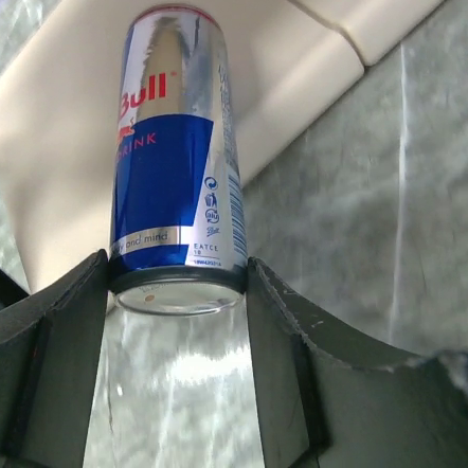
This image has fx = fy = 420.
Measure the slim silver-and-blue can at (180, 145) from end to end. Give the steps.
True span ≈ 14.0 cm
Edges: (177, 315), (184, 3)
Span in pixels = sqrt((184 - 177)^2 + (315 - 3)^2) = 312 px
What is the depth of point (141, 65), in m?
0.178
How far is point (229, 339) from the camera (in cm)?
20.7
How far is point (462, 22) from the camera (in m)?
0.187
